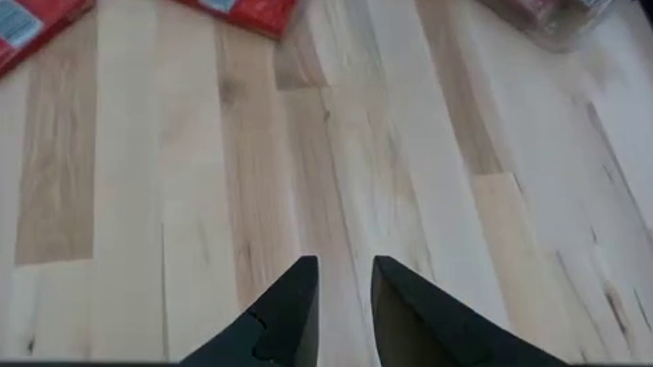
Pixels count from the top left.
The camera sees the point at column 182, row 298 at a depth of 263 mm.
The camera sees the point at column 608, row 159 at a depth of 356 mm.
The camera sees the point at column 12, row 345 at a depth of 237 mm.
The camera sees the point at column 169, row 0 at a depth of 351 mm.
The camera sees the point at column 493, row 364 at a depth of 59 mm.
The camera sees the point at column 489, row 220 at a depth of 317 mm.
